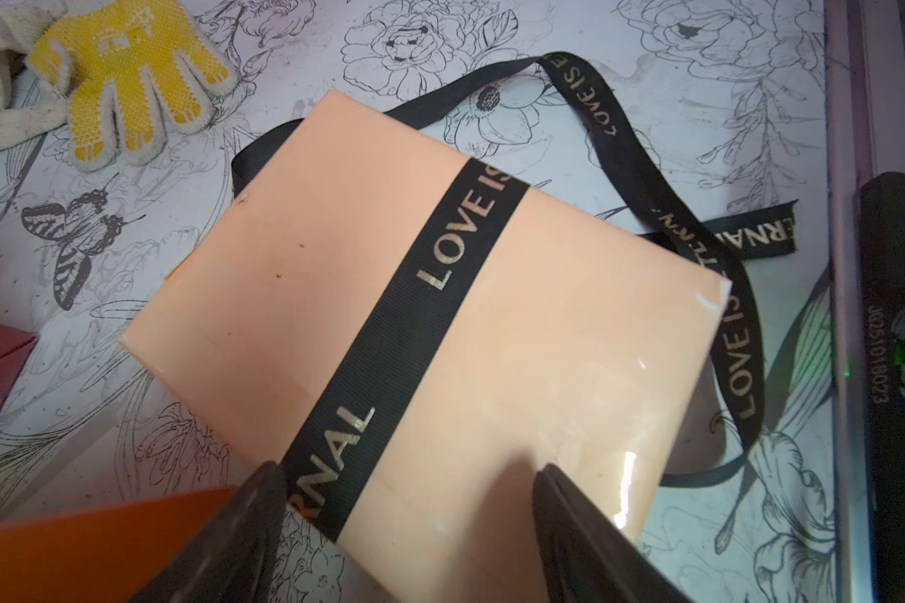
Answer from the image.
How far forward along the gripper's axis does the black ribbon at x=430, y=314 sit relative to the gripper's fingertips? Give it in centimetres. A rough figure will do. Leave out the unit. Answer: 4
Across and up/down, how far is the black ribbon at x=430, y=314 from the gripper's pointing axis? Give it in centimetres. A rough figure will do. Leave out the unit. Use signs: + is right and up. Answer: (1, 3)
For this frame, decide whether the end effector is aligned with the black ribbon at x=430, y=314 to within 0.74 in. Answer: no
